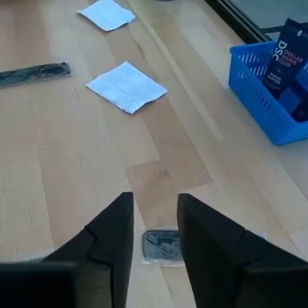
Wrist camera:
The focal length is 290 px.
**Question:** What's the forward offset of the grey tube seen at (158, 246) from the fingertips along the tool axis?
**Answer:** Approx. 5.3 in.

